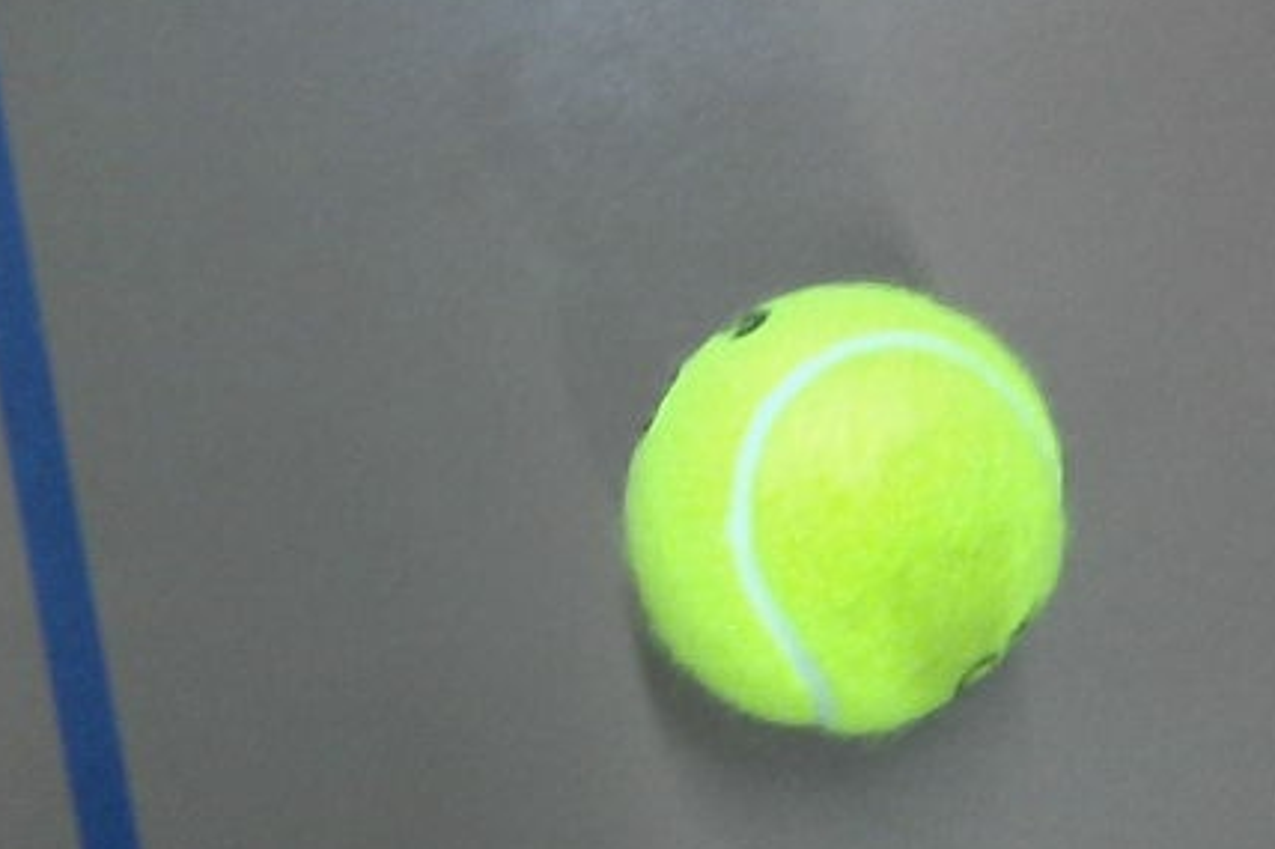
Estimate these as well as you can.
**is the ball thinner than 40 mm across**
no

